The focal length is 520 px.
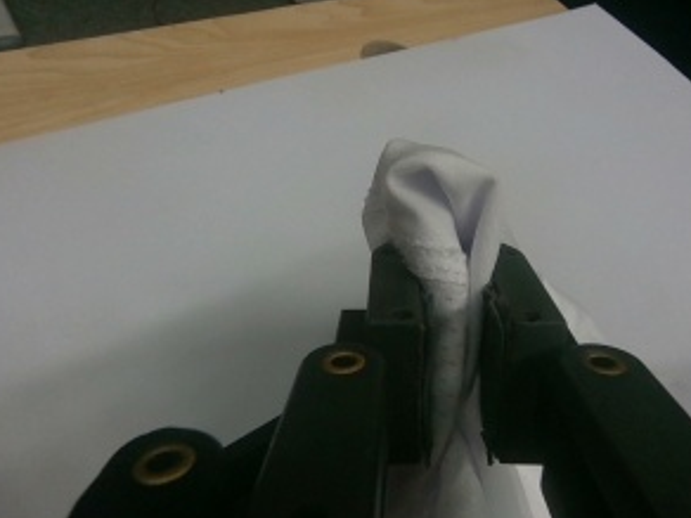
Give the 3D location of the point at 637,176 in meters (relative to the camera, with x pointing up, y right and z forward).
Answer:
(0.060, 0.212, 0.354)

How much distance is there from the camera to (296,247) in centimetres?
26.9

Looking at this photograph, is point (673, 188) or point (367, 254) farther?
point (673, 188)

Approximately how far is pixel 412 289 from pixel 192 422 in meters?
0.157

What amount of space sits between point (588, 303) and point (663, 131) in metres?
0.207

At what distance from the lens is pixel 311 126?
321mm

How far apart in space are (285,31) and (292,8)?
0.034 metres

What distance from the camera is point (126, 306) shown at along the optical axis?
0.777 ft

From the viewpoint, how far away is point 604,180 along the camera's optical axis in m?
0.344

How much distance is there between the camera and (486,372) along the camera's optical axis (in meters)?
0.085

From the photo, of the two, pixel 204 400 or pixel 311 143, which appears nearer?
pixel 204 400

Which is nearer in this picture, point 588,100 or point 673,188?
point 673,188

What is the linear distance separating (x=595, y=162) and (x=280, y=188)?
0.225m

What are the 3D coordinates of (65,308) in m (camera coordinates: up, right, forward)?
(-0.021, -0.120, 0.232)

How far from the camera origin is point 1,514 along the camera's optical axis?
187 millimetres

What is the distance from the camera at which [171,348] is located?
22.9 cm

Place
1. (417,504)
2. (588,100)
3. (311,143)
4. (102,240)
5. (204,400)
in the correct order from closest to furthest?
(417,504) < (204,400) < (102,240) < (311,143) < (588,100)

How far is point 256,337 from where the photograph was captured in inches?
9.38

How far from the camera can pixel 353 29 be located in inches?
16.58

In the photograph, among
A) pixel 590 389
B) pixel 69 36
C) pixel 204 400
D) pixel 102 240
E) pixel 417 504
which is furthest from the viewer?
pixel 69 36

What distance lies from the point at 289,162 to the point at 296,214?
0.038 meters

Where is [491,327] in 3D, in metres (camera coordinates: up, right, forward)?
(-0.011, 0.024, 0.084)

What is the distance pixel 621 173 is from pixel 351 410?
1.177 ft
